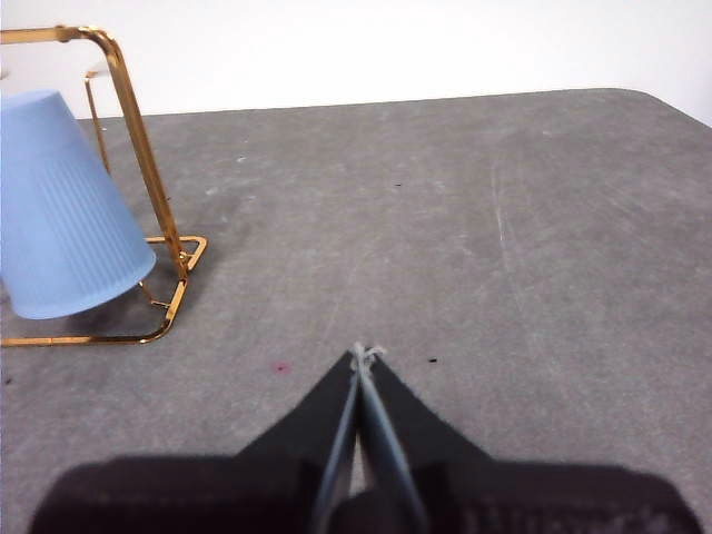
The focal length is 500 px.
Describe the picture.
A light blue ribbed cup hangs tilted upside down on a gold metal rack at the left of a mostly bare grey surface, with dark gripper fingers at the bottom and a white background behind.
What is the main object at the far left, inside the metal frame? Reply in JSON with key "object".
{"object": "blue cup"}
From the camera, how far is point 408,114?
Close to 67.4 cm.
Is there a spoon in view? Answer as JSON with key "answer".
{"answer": "no"}
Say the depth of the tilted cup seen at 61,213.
Depth: 25.9 cm.
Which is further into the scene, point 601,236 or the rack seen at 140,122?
I'd go with point 601,236.
